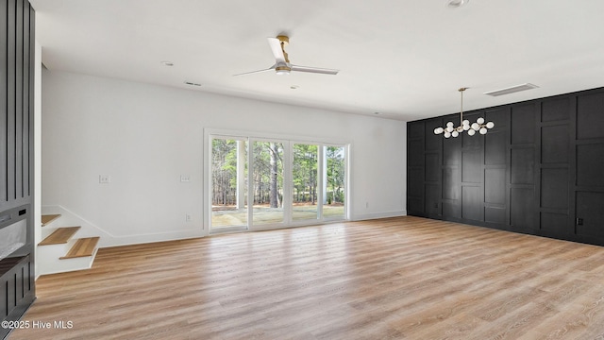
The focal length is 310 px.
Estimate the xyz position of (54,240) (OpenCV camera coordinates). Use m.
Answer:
(-3.14, 0.89, 3.88)

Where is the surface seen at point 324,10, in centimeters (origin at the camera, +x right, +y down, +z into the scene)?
(21, -148, 284)

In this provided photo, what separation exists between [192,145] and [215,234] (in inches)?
69.8

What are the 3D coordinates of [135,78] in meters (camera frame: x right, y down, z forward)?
(-2.72, -1.49, 4.99)

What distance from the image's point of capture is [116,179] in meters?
5.06

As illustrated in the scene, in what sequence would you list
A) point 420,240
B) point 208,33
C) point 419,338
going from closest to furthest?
point 419,338 < point 208,33 < point 420,240

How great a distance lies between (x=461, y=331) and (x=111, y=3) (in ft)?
13.3

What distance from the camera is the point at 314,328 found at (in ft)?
8.06

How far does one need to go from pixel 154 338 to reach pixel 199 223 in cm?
360

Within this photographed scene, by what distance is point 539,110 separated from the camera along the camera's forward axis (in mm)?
6059

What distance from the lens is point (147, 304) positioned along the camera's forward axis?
9.44ft

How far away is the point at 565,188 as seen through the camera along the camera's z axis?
18.7ft

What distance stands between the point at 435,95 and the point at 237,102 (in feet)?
12.8

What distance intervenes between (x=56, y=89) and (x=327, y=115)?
16.9 ft

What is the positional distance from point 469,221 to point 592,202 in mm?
2339

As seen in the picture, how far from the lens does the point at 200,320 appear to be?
2.58m

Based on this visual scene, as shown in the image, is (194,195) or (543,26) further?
(194,195)

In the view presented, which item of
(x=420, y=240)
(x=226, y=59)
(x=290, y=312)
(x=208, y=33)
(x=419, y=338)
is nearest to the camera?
(x=419, y=338)

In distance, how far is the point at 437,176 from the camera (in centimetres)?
809

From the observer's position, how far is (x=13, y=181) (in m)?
2.53

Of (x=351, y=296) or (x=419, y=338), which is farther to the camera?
(x=351, y=296)

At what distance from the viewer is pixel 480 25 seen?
3.07 metres

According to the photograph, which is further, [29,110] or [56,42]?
[56,42]
